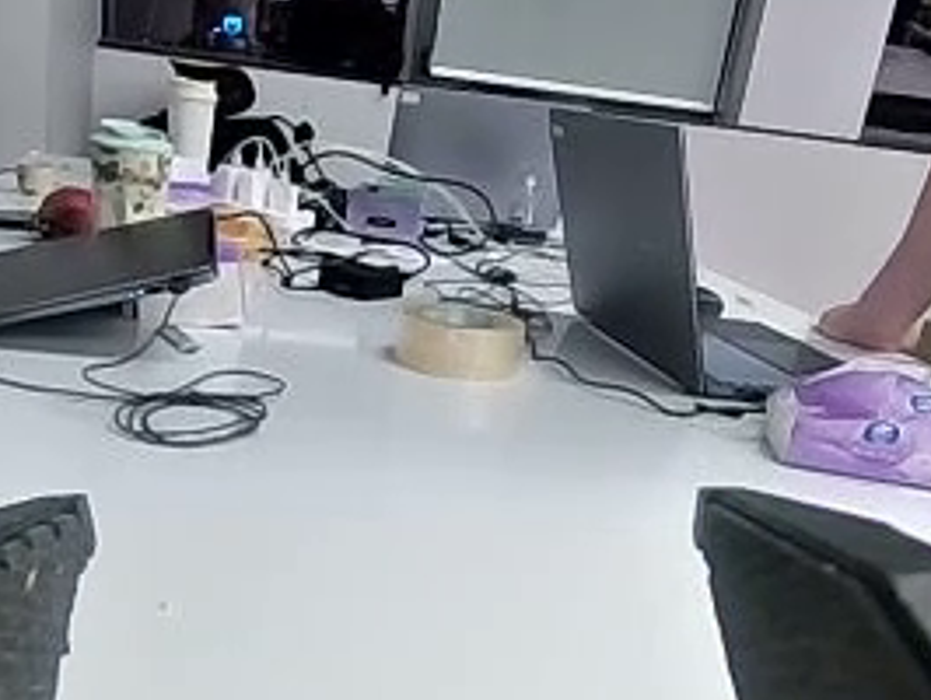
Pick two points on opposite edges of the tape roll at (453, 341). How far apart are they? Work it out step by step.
Physical size ≈ 10.8 cm
Opposite edges: (400, 341), (526, 341)
Apparent size = 526 - 400 = 126 px
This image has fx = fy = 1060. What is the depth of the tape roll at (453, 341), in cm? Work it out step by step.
Depth = focal length × physical size / apparent size = 1060 × 10.8 / 126 = 90.9 cm
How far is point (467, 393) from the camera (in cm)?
86.1
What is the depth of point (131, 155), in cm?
106.2
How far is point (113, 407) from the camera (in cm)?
71.6
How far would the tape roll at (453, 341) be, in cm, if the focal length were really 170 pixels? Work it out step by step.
Depth = focal length × physical size / apparent size = 170 × 10.8 / 126 = 14.6 cm
